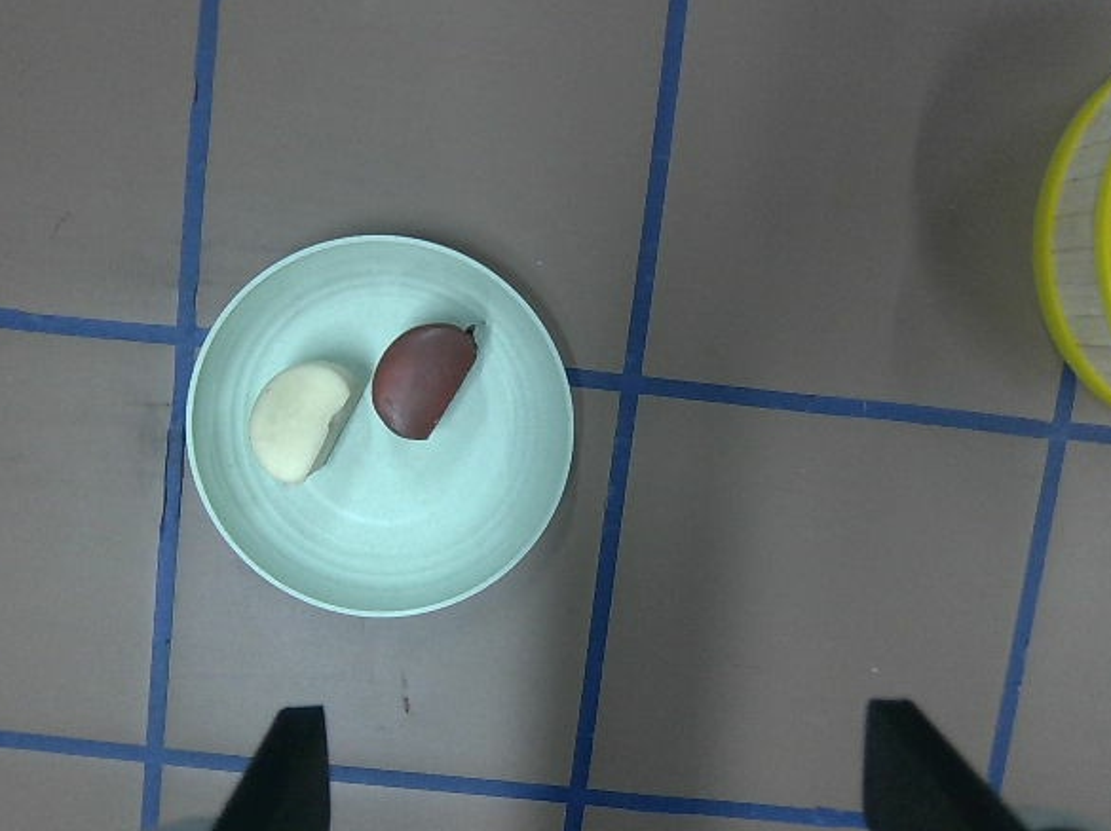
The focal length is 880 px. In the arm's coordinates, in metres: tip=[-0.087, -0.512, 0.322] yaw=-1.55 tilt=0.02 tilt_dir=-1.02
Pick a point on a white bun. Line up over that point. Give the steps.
White bun: pixel (301, 422)
Spot straight below the gripper: (535, 460)
Error right in the image ~ -0.117 m
Error up in the image ~ 0.025 m
Image right, in the arm's axes = (cos(yaw), sin(yaw)) = (cos(-1.55), sin(-1.55)) = (0.021, -1.000)
Image up, in the arm's axes = (-sin(yaw), cos(yaw)) = (1.000, 0.021)
Move = error right * image right + error up * image up = -0.117 * (0.021, -1.000) + 0.025 * (1.000, 0.021) = (0.023, 0.118) m
Target = tip + move = (-0.087, -0.512) + (0.023, 0.118) = (-0.064, -0.394) m
Length of the move = sqrt(0.023**2 + 0.118**2) = 0.120 m
Lined up already (within 0.02 m)? 0.120 >= 0.02, so no
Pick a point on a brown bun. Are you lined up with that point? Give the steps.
Brown bun: pixel (416, 378)
Spot straight below the gripper: (535, 460)
Error right in the image ~ -0.059 m
Error up in the image ~ 0.046 m
Image right, in the arm's axes = (cos(yaw), sin(yaw)) = (cos(-1.55), sin(-1.55)) = (0.021, -1.000)
Image up, in the arm's axes = (-sin(yaw), cos(yaw)) = (1.000, 0.021)
Move = error right * image right + error up * image up = -0.059 * (0.021, -1.000) + 0.046 * (1.000, 0.021) = (0.045, 0.060) m
Target = tip + move = (-0.087, -0.512) + (0.045, 0.060) = (-0.042, -0.452) m
Length of the move = sqrt(0.045**2 + 0.060**2) = 0.075 m
Lined up (within 0.02 m)? 0.075 >= 0.02, so no
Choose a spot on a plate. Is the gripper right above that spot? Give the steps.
Plate: pixel (403, 549)
Spot straight below the gripper: (535, 460)
Error right in the image ~ -0.072 m
Error up in the image ~ -0.050 m
Image right, in the arm's axes = (cos(yaw), sin(yaw)) = (cos(-1.55), sin(-1.55)) = (0.021, -1.000)
Image up, in the arm's axes = (-sin(yaw), cos(yaw)) = (1.000, 0.021)
Move = error right * image right + error up * image up = -0.072 * (0.021, -1.000) + (-0.050) * (1.000, 0.021) = (-0.052, 0.071) m
Target = tip + move = (-0.087, -0.512) + (-0.052, 0.071) = (-0.139, -0.441) m
Length of the move = sqrt((-0.052)**2 + 0.071**2) = 0.088 m
Lined up (within 0.02 m)? 0.088 >= 0.02, so no
